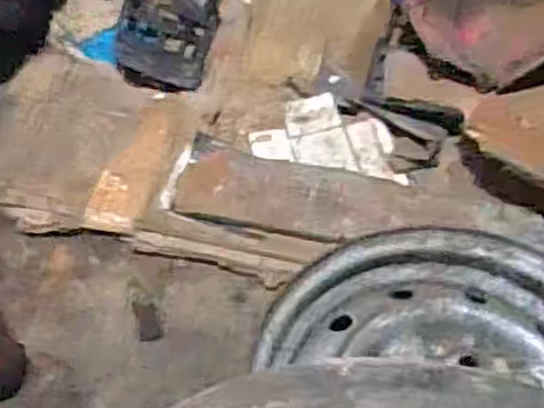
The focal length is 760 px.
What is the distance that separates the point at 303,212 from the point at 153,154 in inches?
7.39

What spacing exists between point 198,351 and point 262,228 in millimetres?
154

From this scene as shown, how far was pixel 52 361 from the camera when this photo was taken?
767 mm

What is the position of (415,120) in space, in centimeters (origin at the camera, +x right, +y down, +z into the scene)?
(16.1, -9.7, 94.7)

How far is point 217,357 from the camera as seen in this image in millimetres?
812

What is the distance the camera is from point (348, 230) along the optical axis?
0.87m

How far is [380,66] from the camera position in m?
1.01

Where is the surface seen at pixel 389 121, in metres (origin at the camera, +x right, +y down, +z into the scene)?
(0.131, -0.097, 0.949)

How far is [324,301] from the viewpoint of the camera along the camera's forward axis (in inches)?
29.02

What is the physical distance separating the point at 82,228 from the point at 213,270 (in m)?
0.16

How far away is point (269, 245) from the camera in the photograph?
854 mm

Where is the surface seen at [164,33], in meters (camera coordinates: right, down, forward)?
(-0.146, -0.223, 0.998)

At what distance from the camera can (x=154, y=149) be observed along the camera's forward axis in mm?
903

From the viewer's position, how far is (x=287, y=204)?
867 millimetres

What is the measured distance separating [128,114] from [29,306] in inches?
10.70

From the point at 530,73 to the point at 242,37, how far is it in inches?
13.85

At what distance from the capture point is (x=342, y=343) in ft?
2.27
